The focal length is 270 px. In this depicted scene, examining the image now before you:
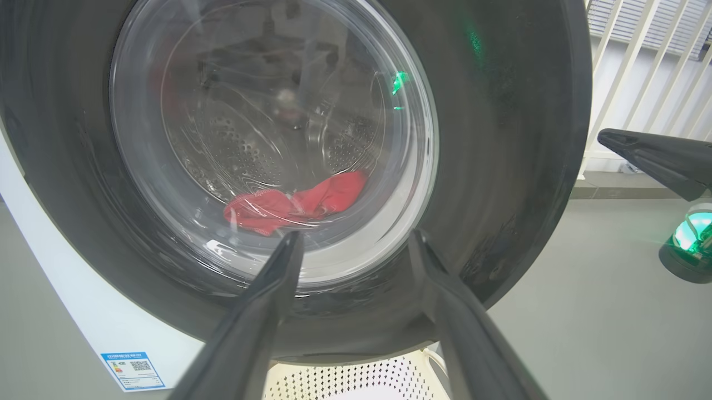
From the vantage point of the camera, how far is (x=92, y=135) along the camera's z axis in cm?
24.2

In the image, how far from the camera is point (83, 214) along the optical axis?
24.8 cm

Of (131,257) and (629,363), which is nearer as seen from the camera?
(131,257)

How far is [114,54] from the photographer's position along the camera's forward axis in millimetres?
232

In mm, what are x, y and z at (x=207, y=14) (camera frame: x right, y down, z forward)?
(-137, -166, 244)

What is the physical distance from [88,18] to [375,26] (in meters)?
0.24

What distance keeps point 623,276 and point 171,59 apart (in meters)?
1.21

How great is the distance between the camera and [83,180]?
243 mm

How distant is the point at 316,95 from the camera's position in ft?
1.05

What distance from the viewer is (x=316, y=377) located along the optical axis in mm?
437

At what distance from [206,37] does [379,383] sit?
0.57m

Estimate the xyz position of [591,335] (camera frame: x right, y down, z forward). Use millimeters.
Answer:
(565, 341, 625)

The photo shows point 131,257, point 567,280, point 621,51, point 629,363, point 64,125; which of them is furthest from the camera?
point 621,51

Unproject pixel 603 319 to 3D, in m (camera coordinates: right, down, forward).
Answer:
(0.637, 0.324, 0.670)

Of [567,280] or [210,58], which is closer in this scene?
[210,58]

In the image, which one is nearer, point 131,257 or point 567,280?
point 131,257

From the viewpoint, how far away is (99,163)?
0.25 meters

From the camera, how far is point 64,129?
222 millimetres

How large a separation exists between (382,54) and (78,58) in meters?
0.26

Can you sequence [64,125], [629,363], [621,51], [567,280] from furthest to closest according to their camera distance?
[621,51] > [567,280] > [629,363] > [64,125]

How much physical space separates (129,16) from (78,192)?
6.54 inches

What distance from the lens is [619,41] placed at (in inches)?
44.21

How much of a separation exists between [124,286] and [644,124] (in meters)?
2.11
